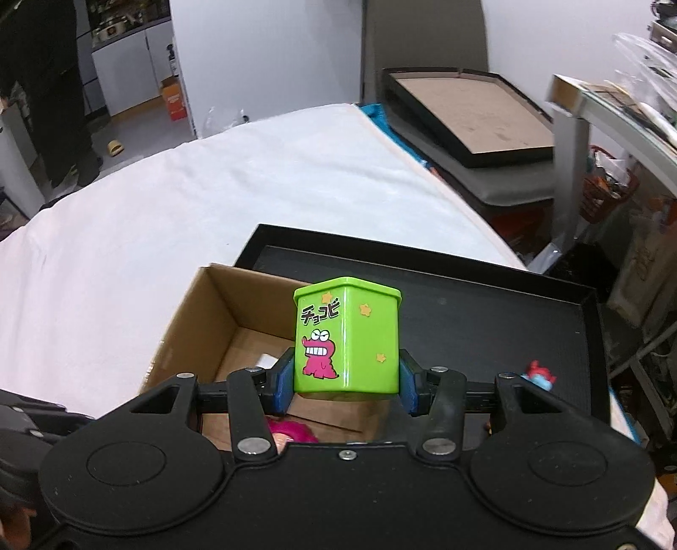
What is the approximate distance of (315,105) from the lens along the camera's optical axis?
150.2cm

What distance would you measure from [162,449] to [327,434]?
0.214 metres

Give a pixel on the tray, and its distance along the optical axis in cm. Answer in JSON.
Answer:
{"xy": [487, 296], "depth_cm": 32.7}

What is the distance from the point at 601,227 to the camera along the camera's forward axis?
623 mm

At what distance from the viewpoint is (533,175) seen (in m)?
0.543

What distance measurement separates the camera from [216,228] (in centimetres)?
40.4

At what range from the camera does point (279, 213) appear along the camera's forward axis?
0.419 metres

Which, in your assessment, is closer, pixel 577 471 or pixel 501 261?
pixel 577 471

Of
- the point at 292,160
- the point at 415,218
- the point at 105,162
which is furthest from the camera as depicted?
the point at 105,162

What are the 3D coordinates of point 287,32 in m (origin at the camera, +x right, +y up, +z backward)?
(-0.289, 1.181, -1.135)

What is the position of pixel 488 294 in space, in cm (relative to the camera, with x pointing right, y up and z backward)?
(15.6, -1.4, -32.8)

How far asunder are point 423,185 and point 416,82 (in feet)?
1.301

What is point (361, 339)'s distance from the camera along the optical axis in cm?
11.7

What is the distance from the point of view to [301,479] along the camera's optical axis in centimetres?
4.8

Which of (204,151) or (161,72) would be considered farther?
(161,72)

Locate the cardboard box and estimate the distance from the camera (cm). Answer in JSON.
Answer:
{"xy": [191, 322], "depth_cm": 21.9}

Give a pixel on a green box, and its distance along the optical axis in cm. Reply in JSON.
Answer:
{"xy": [347, 339], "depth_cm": 11.5}

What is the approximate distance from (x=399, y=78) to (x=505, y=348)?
0.661 m

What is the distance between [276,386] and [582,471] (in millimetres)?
91

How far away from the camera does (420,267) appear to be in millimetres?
341
